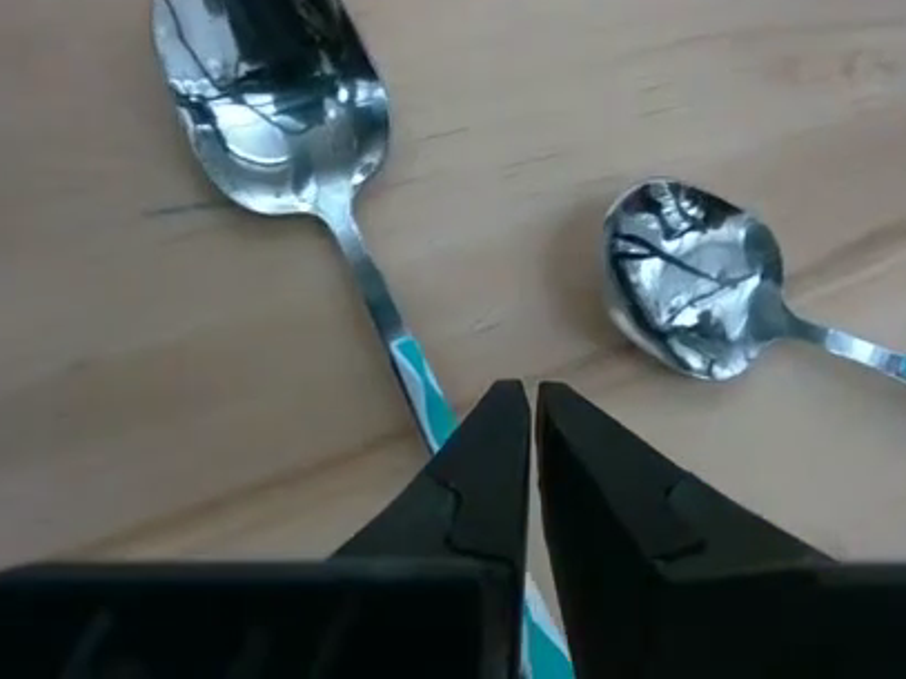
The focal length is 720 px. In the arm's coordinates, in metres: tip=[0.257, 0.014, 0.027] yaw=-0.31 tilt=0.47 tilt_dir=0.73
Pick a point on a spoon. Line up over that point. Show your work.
Spoon: pixel (695, 303)
Where the gripper would land: (476, 390)
Gap right in the image ≈ 0.040 m
Gap up in the image ≈ 0.016 m
Image right, in the arm's axes = (cos(yaw), sin(yaw)) = (cos(-0.31), sin(-0.31)) = (0.952, -0.305)
Image up, in the arm's axes = (-sin(yaw), cos(yaw)) = (0.305, 0.952)
Move = gap right × image right + gap up × image up = 0.040 × (0.952, -0.305) + 0.016 × (0.305, 0.952) = (0.043, 0.003) m
Goal = tip + move = (0.257, 0.014) + (0.043, 0.003) = (0.300, 0.017) m
Distance to move = √(0.043² + 0.003²) = 0.043 m
Already lined up (within 0.02 m)? 0.043 ≥ 0.02, so no
